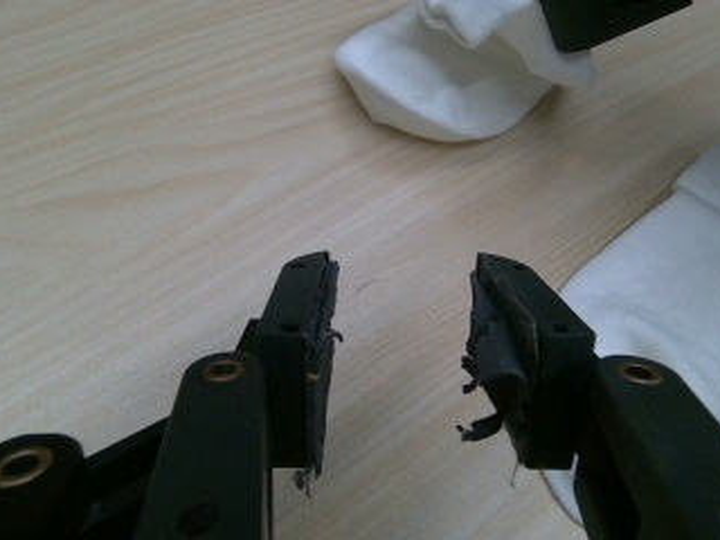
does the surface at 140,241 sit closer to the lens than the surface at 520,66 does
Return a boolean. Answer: True
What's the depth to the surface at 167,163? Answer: 6.8 in.
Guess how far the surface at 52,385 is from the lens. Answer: 5.1 in.
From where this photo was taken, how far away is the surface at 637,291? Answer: 6.8 in.
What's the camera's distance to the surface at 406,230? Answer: 6.8 in.
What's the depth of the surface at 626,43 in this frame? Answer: 10.4 in.
